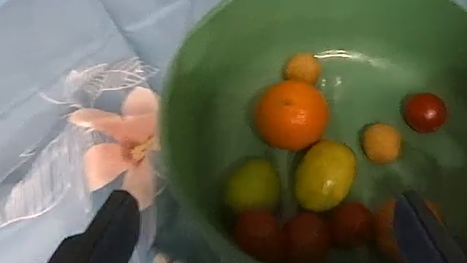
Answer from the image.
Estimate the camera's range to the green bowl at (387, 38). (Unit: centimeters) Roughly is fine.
About 28 cm from the camera.

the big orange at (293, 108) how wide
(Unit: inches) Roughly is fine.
About 2 in.

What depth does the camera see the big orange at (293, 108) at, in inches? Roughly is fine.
Roughly 10 in.

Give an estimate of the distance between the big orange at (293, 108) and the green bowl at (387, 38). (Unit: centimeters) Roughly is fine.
approx 9 cm

